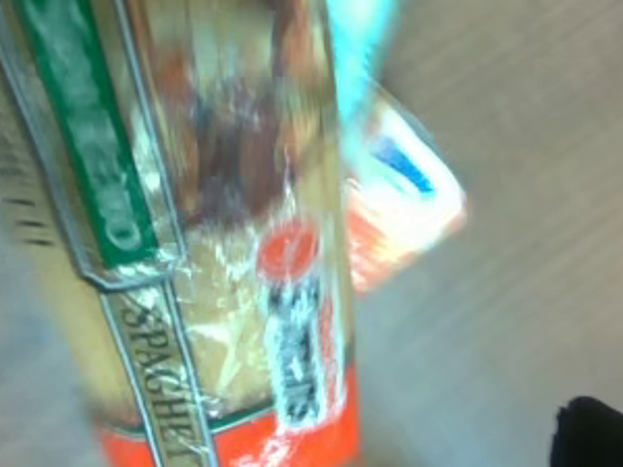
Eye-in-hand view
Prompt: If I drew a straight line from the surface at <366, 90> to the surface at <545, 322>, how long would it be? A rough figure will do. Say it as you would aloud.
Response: fifteen centimetres

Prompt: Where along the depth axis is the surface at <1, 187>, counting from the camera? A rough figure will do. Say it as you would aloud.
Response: eighteen centimetres

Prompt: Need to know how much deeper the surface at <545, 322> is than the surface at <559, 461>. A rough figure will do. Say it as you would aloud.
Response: twenty centimetres

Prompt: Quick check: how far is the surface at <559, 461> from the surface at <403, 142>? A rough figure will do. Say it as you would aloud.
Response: thirteen centimetres

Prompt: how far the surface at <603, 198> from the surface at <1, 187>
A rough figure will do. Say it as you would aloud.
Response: twenty-two centimetres

